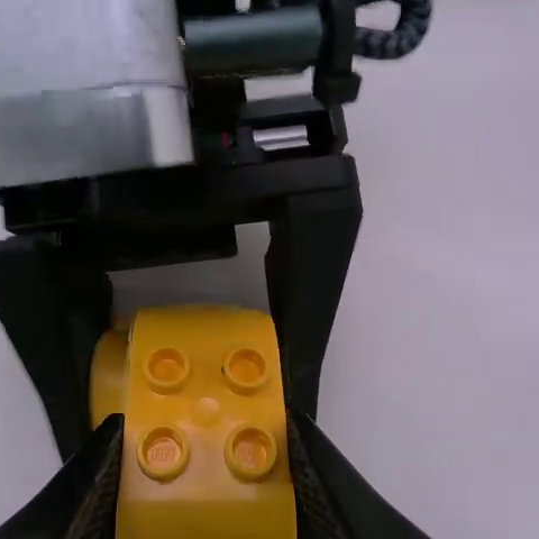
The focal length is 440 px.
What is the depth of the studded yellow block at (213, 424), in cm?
8.5
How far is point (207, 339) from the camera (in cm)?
9.6
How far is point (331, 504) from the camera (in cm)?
6.2
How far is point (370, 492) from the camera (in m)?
0.061
